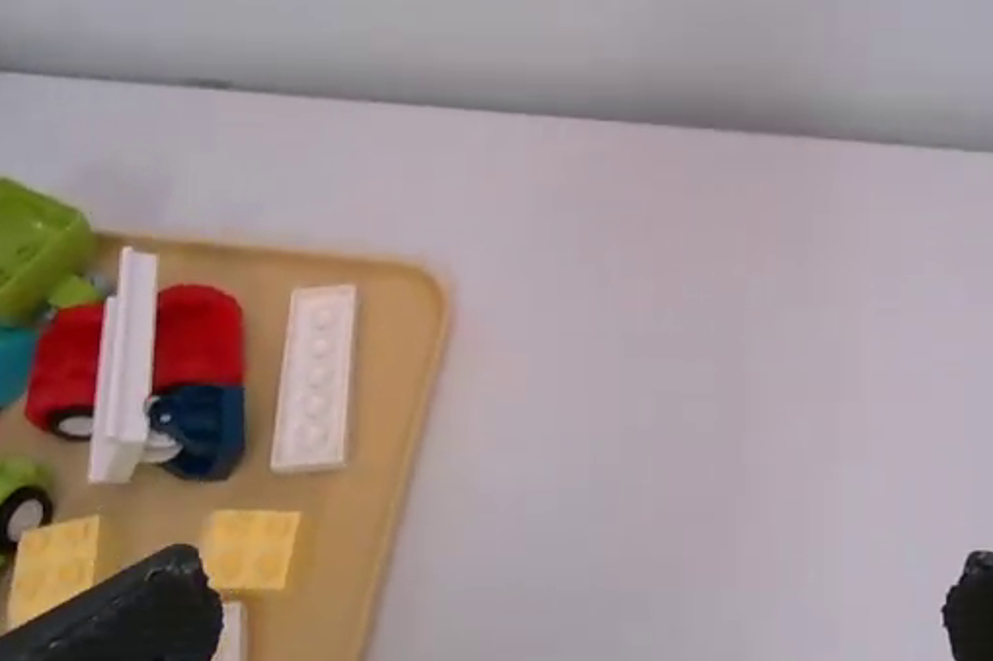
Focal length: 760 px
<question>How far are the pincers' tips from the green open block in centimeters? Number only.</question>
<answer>41.5</answer>
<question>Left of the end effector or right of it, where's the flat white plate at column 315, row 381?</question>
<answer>left</answer>
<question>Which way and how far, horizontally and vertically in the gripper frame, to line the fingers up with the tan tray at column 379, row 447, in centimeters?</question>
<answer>left by 9.0; down by 13.6</answer>
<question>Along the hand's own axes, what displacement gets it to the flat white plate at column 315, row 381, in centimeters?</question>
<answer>left by 12.3; down by 11.4; forward by 23.9</answer>
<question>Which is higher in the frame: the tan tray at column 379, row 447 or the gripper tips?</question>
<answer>the tan tray at column 379, row 447</answer>
